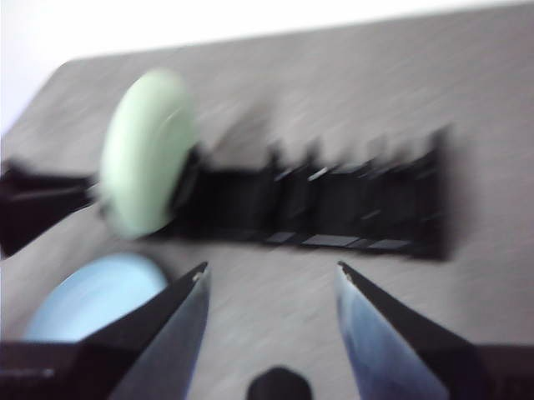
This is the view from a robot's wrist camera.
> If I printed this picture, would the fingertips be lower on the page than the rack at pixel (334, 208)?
Yes.
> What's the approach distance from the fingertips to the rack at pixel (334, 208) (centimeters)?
It's 29.6 cm.
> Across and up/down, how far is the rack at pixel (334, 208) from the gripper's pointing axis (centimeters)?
It's 7.3 cm to the right and 10.0 cm down in the gripper's frame.
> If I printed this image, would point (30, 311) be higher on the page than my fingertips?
No.
